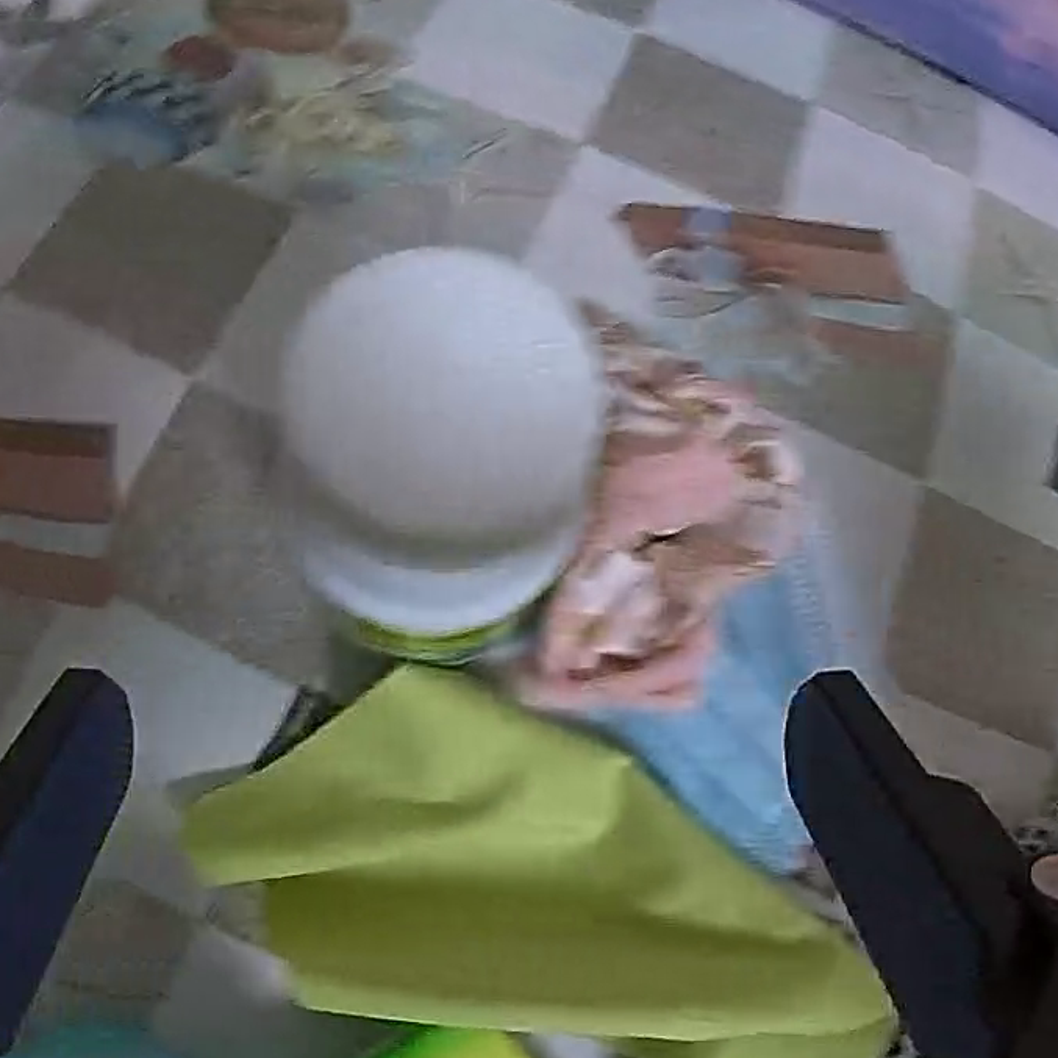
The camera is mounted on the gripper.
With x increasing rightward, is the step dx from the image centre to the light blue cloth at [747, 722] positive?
Yes
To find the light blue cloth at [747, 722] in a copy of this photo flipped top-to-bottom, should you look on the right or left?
Right
